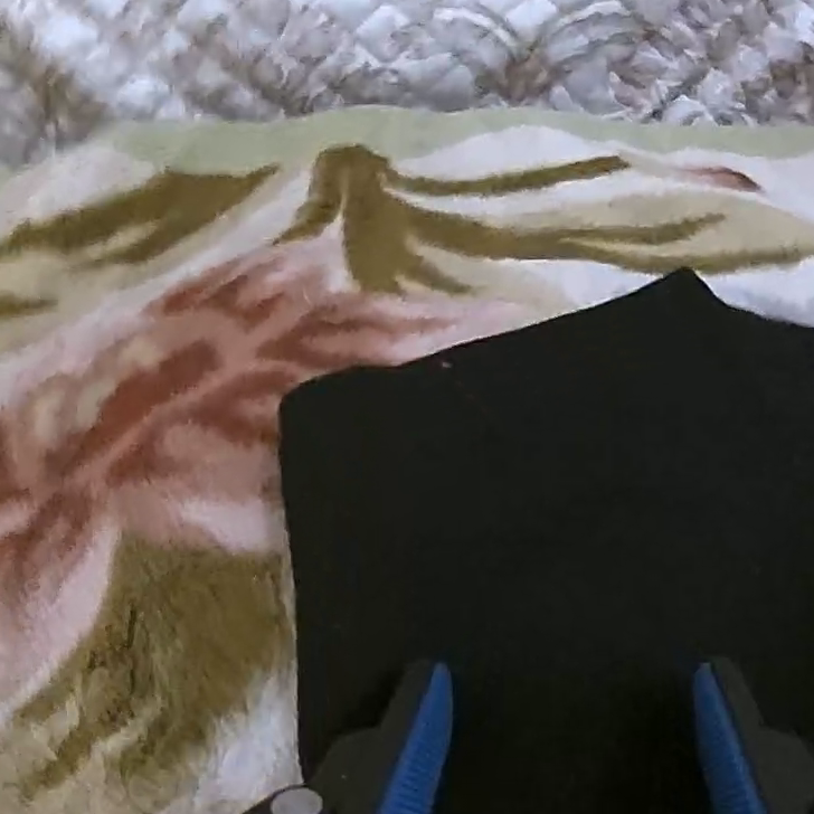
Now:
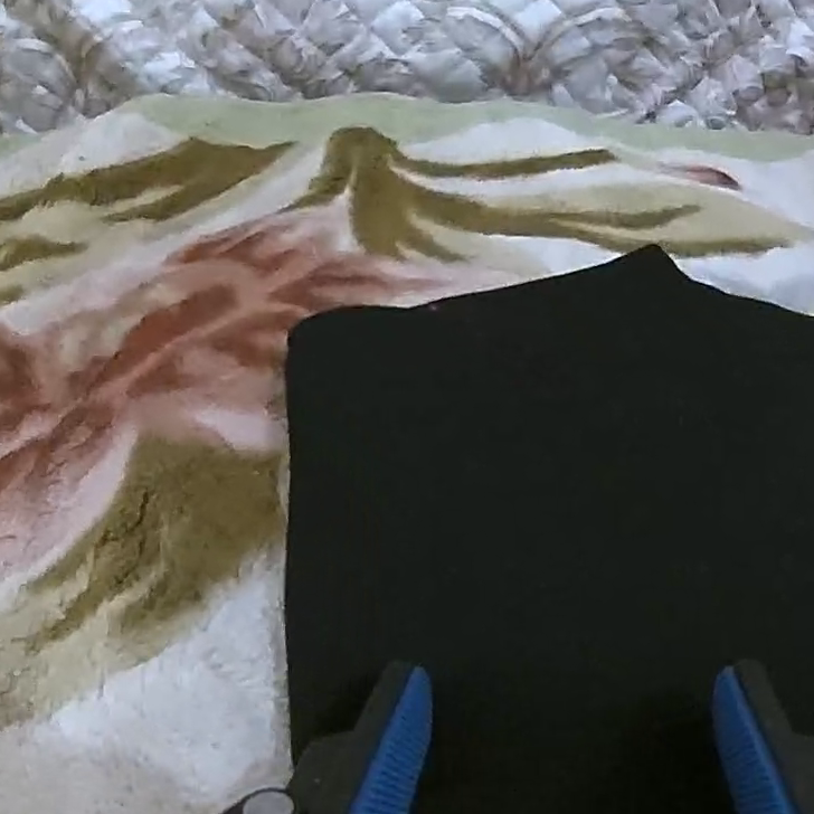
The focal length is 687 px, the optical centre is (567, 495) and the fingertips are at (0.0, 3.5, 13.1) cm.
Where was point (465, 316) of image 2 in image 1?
[480, 374]
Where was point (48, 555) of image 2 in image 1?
[33, 679]
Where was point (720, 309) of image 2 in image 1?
[758, 338]
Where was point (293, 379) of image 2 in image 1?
[286, 462]
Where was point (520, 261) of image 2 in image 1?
[536, 290]
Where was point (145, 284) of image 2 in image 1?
[122, 341]
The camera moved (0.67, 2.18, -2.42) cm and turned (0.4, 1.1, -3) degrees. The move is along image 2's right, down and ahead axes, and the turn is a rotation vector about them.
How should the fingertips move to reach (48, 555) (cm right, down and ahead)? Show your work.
In image 1: (33, 679)
Lens distortion: too large to triangulate
Depth ≈ 14.2 cm
Right of the camera ≈ -13.6 cm
Down from the camera ≈ 1.6 cm
Offset = (right, down, depth) − fingertips = (-13.6, 1.6, 14.2) − (0.0, 3.5, 13.1) = (-13.6, -1.9, 1.1) cm
Between the fingers? no
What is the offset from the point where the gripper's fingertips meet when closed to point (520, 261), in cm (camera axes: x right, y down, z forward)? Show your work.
In image 1: (536, 290)
Lens distortion: too large to triangulate
Depth ≈ 27.8 cm
Right of the camera ≈ -2.0 cm
Down from the camera ≈ -9.9 cm
Offset = (right, down, depth) − fingertips = (-2.0, -9.9, 27.8) − (0.0, 3.5, 13.1) = (-2.0, -13.4, 14.7) cm
Between the fingers? no
